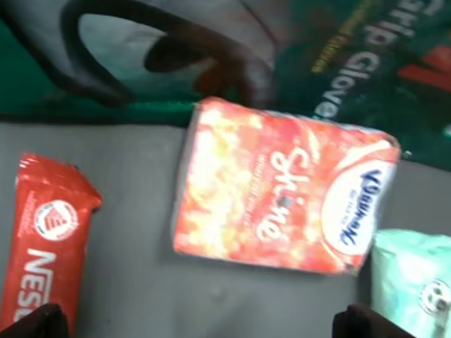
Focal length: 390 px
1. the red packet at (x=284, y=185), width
Looks like 69 millimeters.
